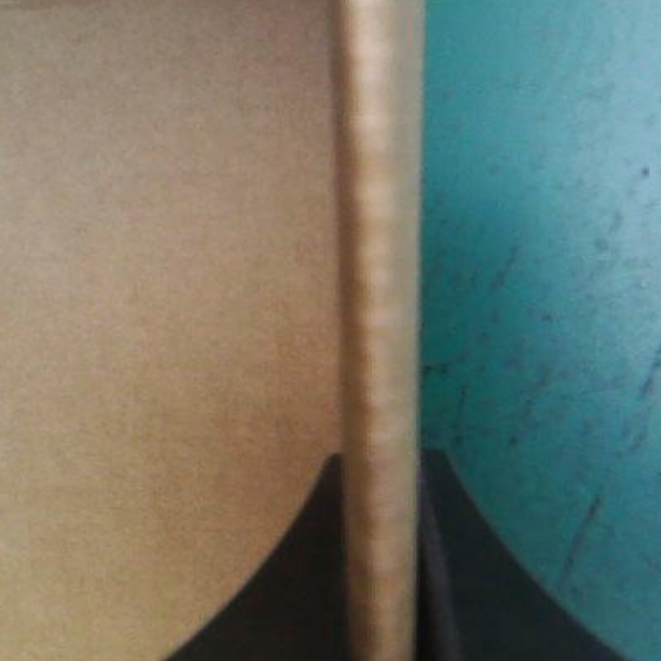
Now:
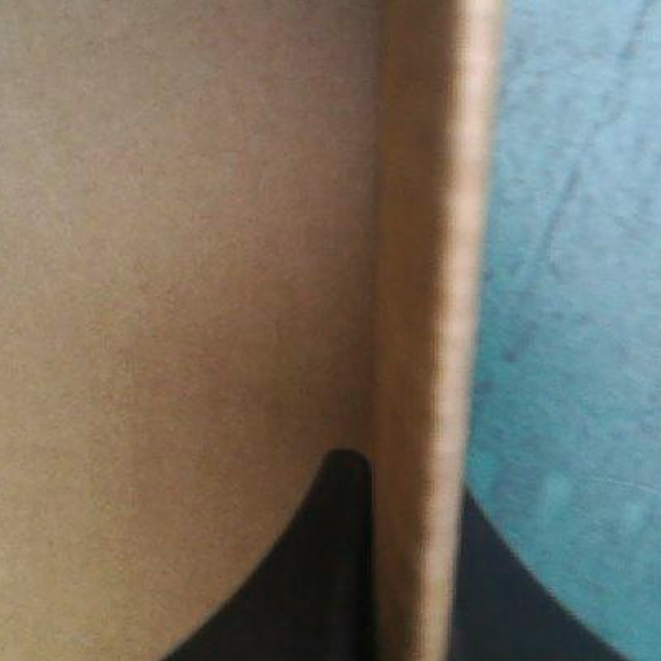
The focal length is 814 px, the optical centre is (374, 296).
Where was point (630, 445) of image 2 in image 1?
out of view
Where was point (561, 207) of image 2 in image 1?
[582, 530]
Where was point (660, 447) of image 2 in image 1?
out of view
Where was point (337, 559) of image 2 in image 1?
on the gripper
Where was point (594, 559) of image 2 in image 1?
out of view
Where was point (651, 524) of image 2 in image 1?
out of view
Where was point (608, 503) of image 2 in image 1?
out of view
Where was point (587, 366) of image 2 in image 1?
out of view
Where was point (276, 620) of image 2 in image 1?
on the gripper
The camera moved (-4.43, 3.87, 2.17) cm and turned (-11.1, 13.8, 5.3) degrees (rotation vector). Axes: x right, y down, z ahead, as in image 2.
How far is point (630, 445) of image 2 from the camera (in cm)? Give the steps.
Same point in image 1: out of view, so can't triangulate
Depth ~ 21.7 cm
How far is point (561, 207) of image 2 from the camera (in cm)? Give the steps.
Same point in image 1: (582, 530)
Lens distortion: small
With the camera's turn undone = (582, 530) rotated by (11.1, -13.8, -5.3) degrees = (390, 351)
Shift in x = 390 - 561 = -171 px
Pixels from centre = 390 - 374 = 16 px
Depth = (focal length * move right - pixels from centre * move ahead) / shift = (814 * (-4.43) - 16 * 2.17) / (-171) = (-3606.02 - 34.72) / (-171) = -3640.74 / (-171) = 21.3 cm
